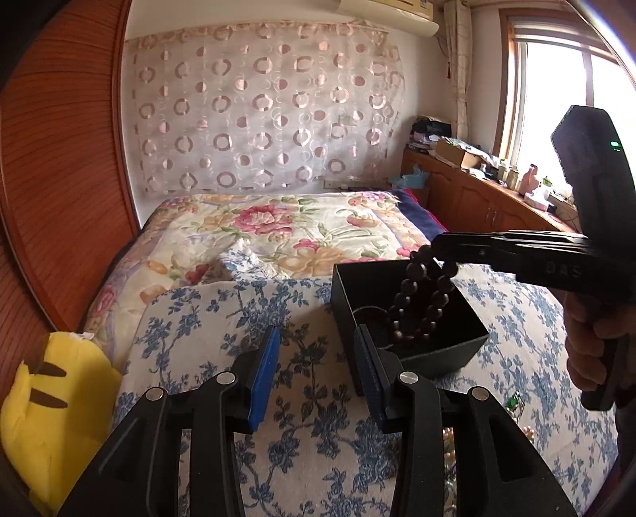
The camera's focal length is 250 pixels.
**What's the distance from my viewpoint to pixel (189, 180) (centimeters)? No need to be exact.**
175

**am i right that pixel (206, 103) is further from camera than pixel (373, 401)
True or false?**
true

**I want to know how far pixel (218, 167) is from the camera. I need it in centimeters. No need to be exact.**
176

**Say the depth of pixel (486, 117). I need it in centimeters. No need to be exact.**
137

